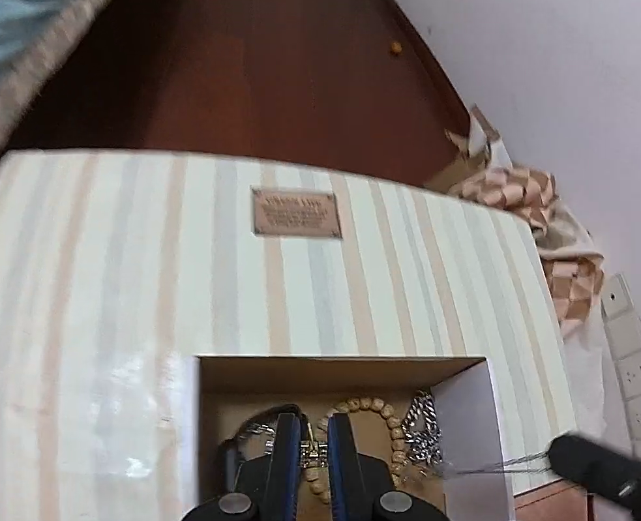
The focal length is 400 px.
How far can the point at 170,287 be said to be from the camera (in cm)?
27.1

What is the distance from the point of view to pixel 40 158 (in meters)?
0.300

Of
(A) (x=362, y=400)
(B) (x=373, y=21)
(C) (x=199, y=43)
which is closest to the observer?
(A) (x=362, y=400)

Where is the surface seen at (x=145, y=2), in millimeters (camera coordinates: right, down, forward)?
(-728, -1149, 1351)

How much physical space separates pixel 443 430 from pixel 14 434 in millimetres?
299

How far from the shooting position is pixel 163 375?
238mm

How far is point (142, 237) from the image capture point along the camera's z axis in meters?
0.286

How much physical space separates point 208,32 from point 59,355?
142.6cm

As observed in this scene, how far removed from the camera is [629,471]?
9.5cm

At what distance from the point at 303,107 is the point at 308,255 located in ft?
3.119

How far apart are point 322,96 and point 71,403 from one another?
118.2 centimetres

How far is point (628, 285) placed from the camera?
0.663 meters

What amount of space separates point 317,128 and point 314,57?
1.408 ft

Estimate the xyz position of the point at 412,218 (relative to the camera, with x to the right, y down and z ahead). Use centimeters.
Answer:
(8.6, -4.1, 37.1)

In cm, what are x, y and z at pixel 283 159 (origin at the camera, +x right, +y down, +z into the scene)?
(-9.2, -26.3, 101.2)

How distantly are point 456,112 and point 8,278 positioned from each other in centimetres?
140.9

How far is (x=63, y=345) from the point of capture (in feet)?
0.746

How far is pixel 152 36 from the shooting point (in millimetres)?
1206

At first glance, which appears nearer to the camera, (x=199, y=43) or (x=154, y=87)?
(x=154, y=87)

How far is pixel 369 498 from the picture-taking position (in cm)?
7.4

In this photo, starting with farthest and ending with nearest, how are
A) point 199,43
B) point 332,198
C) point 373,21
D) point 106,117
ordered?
point 373,21, point 199,43, point 106,117, point 332,198

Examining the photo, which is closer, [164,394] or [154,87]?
[164,394]

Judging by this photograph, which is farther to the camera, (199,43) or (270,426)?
(199,43)
